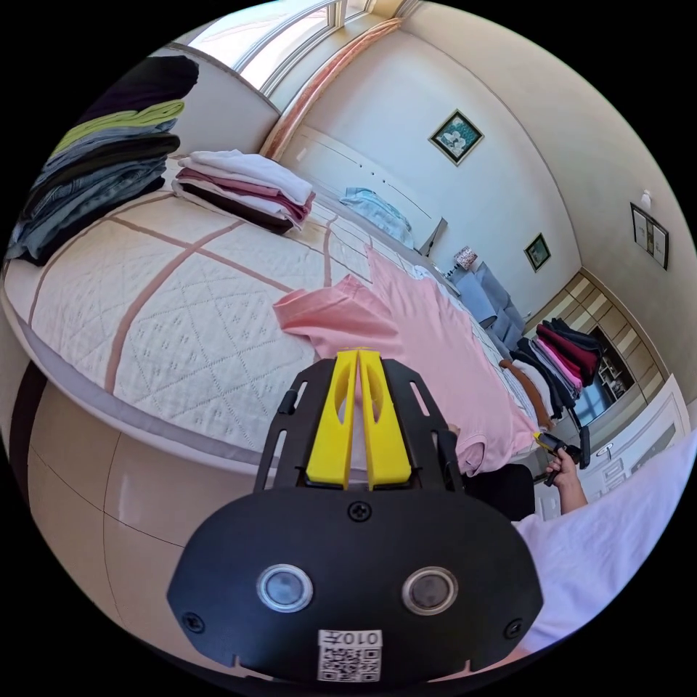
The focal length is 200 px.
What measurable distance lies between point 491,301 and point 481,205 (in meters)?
1.619

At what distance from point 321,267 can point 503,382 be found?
0.940 meters

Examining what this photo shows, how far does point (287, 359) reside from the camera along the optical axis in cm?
23.2

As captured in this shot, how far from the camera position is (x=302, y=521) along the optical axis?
4.4cm

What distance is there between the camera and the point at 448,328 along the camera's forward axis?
2.298 ft

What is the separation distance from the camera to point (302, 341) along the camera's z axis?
25.8cm

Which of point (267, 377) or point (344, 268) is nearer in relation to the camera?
point (267, 377)

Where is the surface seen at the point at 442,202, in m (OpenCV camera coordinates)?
(1.288, -2.147, 2.221)

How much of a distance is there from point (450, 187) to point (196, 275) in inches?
129.81

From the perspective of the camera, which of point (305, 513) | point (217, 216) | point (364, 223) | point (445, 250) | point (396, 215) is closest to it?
point (305, 513)

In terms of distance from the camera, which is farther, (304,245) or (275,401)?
(304,245)

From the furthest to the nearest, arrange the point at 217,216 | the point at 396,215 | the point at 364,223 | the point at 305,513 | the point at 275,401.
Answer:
the point at 396,215
the point at 364,223
the point at 217,216
the point at 275,401
the point at 305,513

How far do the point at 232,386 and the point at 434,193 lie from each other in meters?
3.241

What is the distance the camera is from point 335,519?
1.77 inches

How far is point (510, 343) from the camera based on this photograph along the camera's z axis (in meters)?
3.504

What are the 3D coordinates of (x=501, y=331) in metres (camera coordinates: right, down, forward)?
(2.898, -0.472, 3.296)

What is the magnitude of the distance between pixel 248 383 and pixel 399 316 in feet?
1.245

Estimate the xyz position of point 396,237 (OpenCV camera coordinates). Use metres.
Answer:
(0.510, -1.311, 2.019)

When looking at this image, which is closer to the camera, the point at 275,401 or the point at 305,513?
the point at 305,513

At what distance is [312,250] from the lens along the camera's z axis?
0.456m

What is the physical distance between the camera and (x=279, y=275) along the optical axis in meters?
0.306

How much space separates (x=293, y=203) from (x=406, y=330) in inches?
15.68

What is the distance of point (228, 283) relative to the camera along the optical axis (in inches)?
9.22
